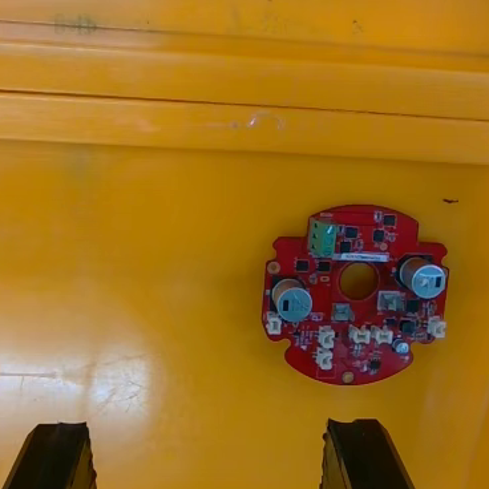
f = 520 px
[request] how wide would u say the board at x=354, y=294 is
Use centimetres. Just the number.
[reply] 9.0
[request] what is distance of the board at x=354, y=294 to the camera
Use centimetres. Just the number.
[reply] 25.8
